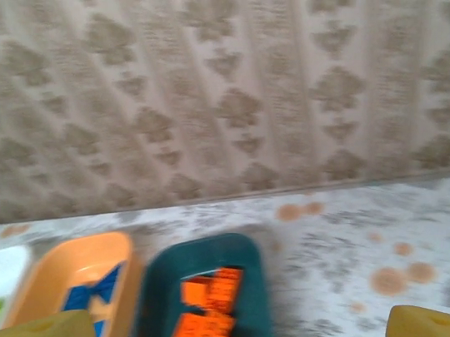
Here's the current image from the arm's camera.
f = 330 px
Can you see if the teal bowl at column 155, row 291 is left of the fingertips? yes
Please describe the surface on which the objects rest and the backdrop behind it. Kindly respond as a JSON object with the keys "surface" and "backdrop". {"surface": "a pale surface with a grey mottled pattern and orange-tan round spots", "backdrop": "beige and brown patterned wallpaper or fabric with ornate motifs and stripes"}
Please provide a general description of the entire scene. Several containers stand along the lower left of a pale, patterned surface, including an orange one holding blue pieces and a dark teal one holding orange pieces. A white container is partly visible at the left edge, and a beige, ornately patterned backdrop rises behind the surface. Yellowish gripper tips appear at the lower corners of the view.
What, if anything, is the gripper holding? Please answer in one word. Nothing
To aim at the orange legos at column 210, row 334, must I shift up or down in what my camera sees? down
The orange legos at column 210, row 334 on the left side of the tool? yes
